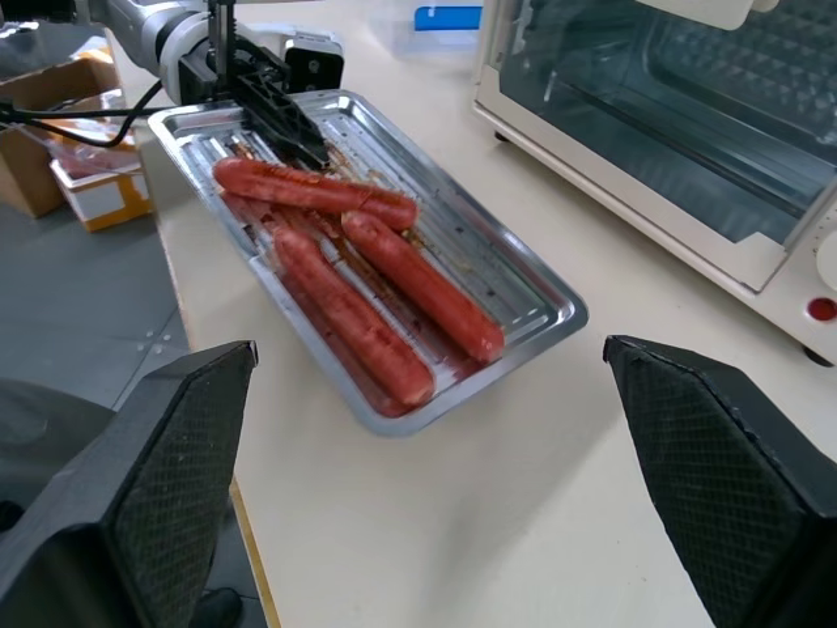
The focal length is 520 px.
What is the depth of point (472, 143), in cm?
45.7
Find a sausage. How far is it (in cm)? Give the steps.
Position in the image: (390, 254)
Endpoints: (409, 299), (436, 270)
Size in pixels = √((436 - 409)² + (299 - 270)²) = 40 px
Real size ≈ 1.7 cm
Depth = focal length · real size / size in pixels = 520 · 1.7 / 40 = 22.1 cm
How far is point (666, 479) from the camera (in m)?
0.081
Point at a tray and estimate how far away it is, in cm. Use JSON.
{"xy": [480, 255], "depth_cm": 26.5}
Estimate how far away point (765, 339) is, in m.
0.308
